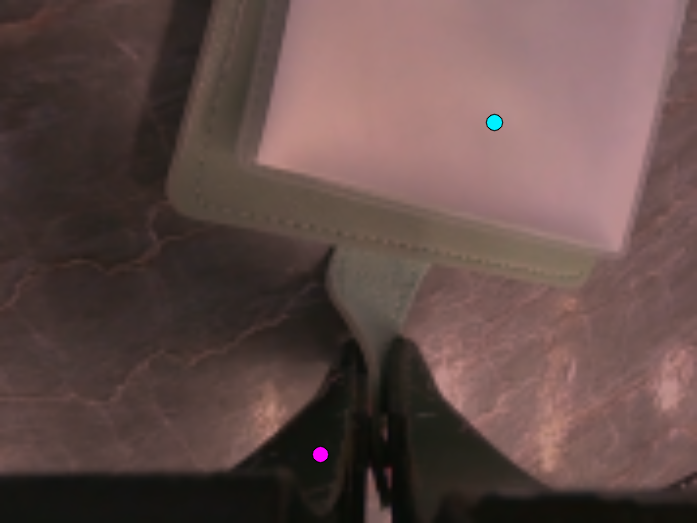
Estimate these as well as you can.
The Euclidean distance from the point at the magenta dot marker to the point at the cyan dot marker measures 6.9 centimeters.
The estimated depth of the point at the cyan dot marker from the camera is 12.1 centimeters.
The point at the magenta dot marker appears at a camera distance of 8.4 centimeters.
